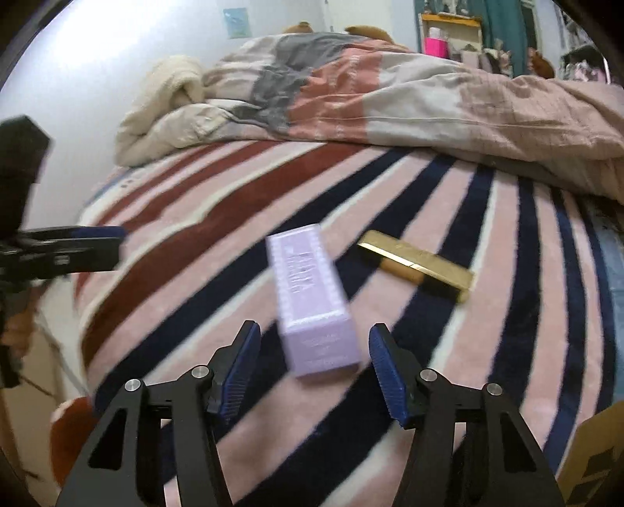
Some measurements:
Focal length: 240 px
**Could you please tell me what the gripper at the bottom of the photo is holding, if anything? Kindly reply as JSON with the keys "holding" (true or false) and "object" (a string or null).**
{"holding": false, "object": null}

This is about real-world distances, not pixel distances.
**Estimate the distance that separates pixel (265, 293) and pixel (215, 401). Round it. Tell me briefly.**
About 11 cm.

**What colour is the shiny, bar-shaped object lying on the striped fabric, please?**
It is gold.

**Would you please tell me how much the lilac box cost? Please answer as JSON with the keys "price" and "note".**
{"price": null, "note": "I'm sorry, but the price can't be told from this photo."}

